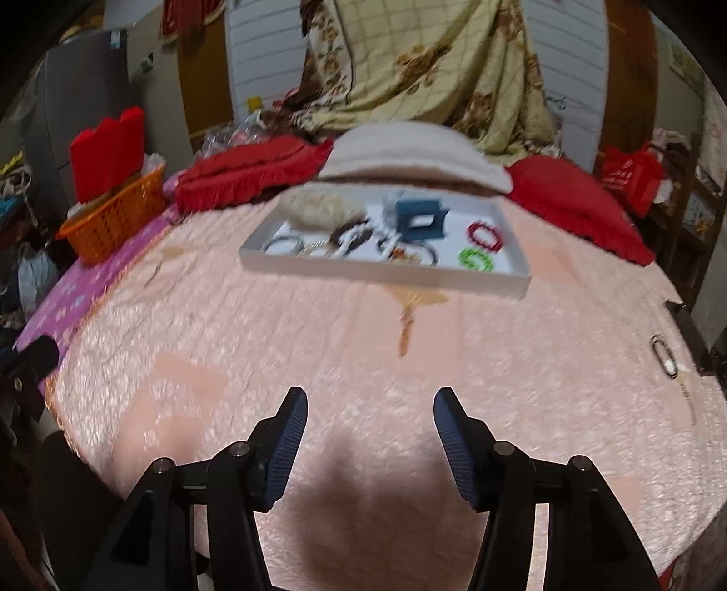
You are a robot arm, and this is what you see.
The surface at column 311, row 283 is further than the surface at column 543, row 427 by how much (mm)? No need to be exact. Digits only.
123
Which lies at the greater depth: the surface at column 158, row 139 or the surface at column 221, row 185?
surface at column 158, row 139
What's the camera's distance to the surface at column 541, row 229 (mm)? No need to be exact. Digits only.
383
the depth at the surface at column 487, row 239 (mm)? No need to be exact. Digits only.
359
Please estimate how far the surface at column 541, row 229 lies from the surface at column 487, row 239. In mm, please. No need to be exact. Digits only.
129
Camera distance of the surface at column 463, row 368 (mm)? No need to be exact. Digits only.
221
